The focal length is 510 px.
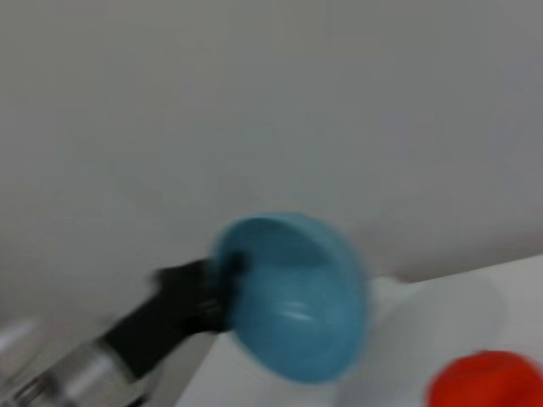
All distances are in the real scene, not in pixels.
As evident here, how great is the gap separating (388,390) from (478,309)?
0.348ft

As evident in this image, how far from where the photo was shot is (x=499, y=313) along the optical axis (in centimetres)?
42.5

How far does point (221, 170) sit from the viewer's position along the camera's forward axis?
581mm

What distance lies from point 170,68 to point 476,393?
1.235 feet

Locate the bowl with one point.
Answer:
(296, 297)

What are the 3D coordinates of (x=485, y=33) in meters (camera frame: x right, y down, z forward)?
(0.143, -0.118, 0.356)

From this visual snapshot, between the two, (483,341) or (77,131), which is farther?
(77,131)

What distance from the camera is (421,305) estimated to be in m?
0.511

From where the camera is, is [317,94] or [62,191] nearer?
[317,94]

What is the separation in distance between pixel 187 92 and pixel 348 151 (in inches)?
6.61

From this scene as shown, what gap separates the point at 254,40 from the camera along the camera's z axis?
43.2cm

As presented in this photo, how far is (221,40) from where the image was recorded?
0.445m

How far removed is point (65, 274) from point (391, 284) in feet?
2.062

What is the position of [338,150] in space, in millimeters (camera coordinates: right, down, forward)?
(59, -52, 488)

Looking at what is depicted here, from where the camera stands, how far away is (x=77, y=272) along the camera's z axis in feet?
3.006

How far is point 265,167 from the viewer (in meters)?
0.548

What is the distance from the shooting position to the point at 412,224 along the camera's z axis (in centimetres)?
52.3
